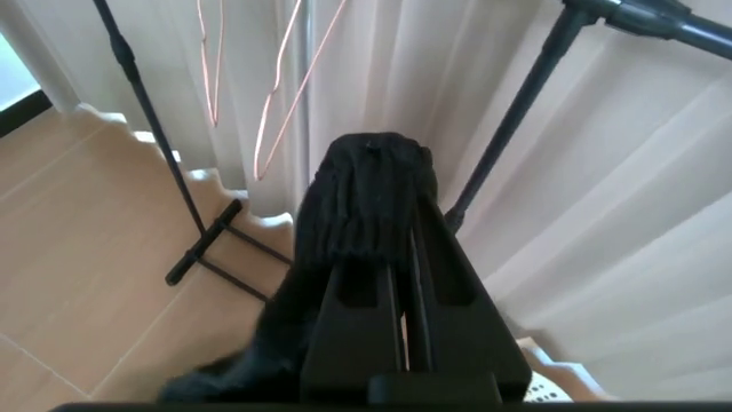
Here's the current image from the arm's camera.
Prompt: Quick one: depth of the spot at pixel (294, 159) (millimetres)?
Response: 1048

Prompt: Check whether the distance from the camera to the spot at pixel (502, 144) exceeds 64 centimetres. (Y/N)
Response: N

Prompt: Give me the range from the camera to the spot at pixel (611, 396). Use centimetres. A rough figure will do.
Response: 127

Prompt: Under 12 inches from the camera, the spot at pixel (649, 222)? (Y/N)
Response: N

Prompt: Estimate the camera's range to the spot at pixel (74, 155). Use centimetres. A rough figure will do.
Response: 158

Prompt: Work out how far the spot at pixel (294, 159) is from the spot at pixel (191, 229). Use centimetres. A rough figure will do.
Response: 67

